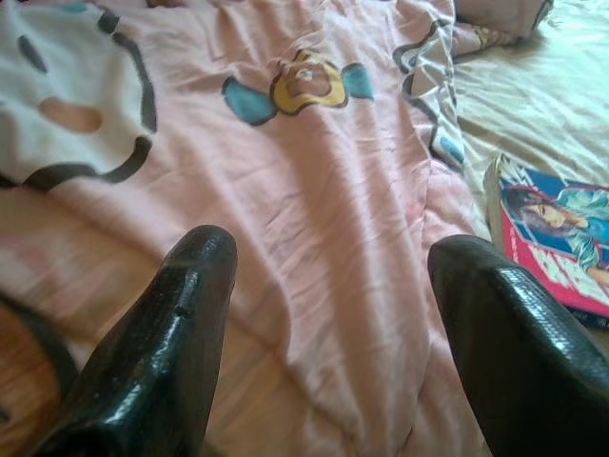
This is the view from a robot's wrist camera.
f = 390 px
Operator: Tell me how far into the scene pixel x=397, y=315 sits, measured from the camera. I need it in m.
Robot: 0.222 m from the camera.
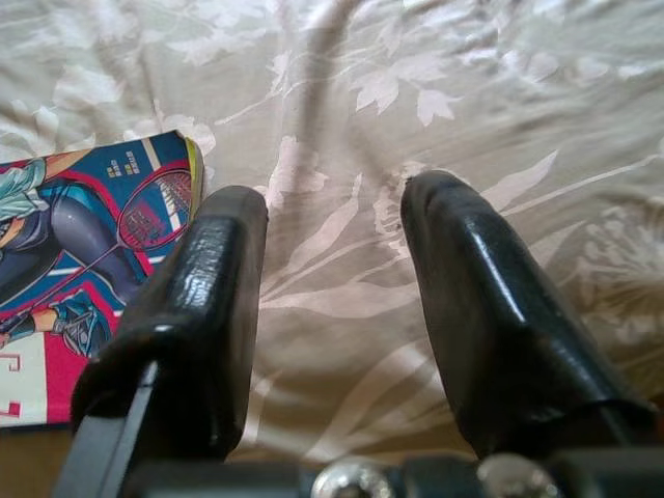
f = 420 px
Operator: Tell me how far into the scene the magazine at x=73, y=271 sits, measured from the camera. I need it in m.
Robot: 0.207 m from the camera.
